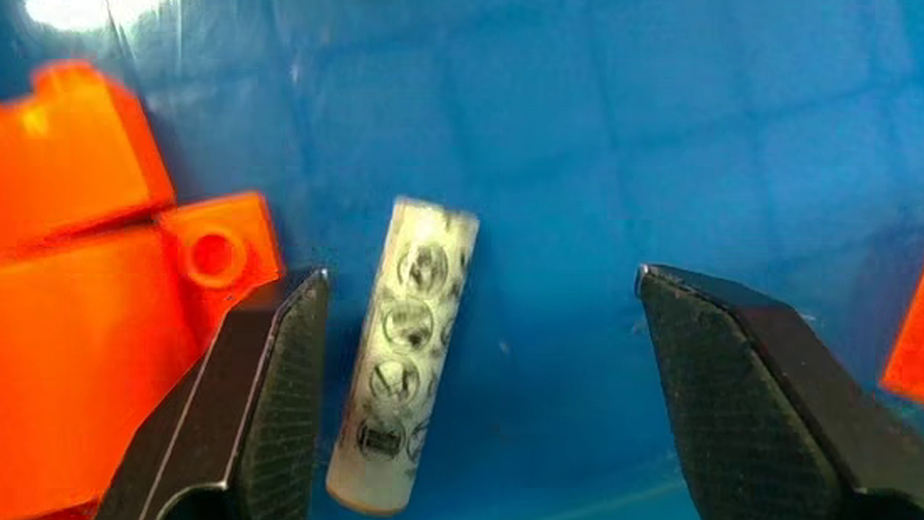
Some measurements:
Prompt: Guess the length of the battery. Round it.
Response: Somewhere around 5 cm.

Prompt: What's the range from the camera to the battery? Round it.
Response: About 11 cm.

